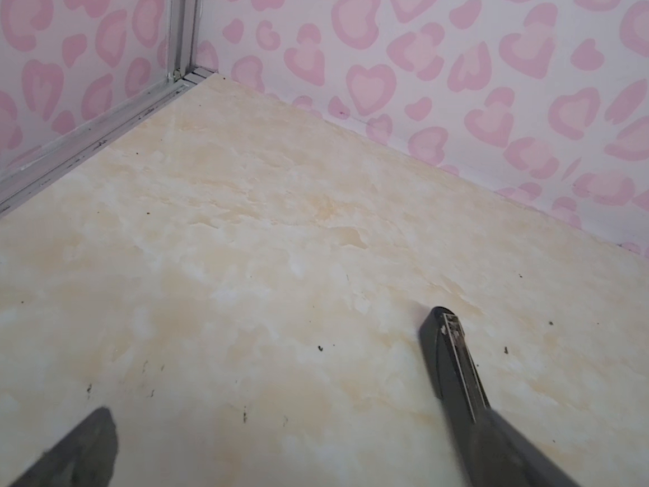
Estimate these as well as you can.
Out of the spot at (8, 464) and the spot at (367, 189), the one further from the camera is the spot at (367, 189).
Seen from the camera, the spot at (561, 51) lies at a depth of 48.5 centimetres.
Between the spot at (112, 366) and the spot at (640, 458), the one more in the foreground is the spot at (112, 366).
The Euclidean distance from the spot at (112, 366) to the spot at (561, 51) measures 58.2 centimetres.
The spot at (92, 197) appears at a camera distance of 31.4 centimetres.
From the spot at (456, 85) to the spot at (8, 464) it is 57.8 centimetres.
From the viewpoint of this photo, the spot at (456, 85) is 53.0 centimetres away.
